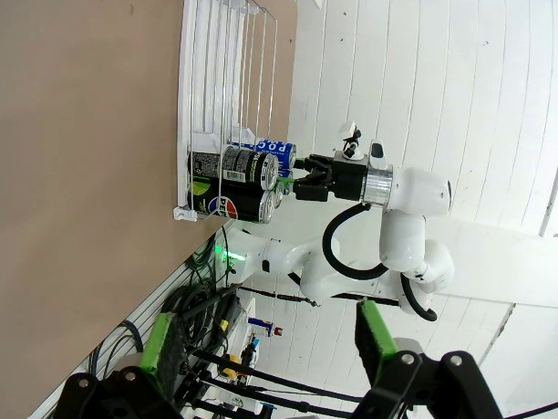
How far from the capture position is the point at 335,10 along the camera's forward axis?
1764 millimetres

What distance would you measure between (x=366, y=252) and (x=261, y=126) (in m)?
1.528

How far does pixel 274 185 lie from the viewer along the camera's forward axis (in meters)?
0.554

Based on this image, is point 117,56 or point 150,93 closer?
point 117,56

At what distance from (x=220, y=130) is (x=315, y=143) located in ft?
5.023

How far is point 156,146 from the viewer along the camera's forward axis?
433mm

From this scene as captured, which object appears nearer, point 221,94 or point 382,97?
point 221,94

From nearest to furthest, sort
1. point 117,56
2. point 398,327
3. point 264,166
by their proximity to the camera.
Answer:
point 117,56, point 264,166, point 398,327

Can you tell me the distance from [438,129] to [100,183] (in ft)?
6.542

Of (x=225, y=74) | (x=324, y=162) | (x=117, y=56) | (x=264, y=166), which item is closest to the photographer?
(x=117, y=56)

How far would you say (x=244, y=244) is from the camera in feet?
3.630

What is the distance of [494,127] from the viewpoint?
1.762 meters

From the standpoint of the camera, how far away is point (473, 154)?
184.9cm

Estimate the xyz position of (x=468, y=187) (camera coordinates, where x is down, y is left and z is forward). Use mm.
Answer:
(-145, -1239, 1915)

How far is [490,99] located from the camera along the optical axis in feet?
5.643

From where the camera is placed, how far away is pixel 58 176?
0.907 feet

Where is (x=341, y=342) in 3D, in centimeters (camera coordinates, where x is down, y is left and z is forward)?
(110.3, -52.0, 255.5)

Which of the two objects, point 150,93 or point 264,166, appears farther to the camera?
point 264,166

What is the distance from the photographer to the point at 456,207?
1.969 m

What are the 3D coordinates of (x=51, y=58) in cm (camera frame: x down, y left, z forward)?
(-14.0, 21.0, 23.0)

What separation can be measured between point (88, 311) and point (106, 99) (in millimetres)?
251

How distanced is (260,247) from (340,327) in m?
1.725

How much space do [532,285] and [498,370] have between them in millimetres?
956
